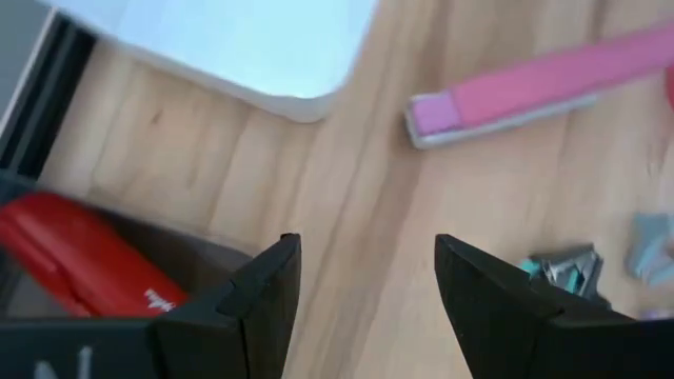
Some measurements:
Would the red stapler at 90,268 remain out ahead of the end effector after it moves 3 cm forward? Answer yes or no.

yes

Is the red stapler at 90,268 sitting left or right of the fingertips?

left

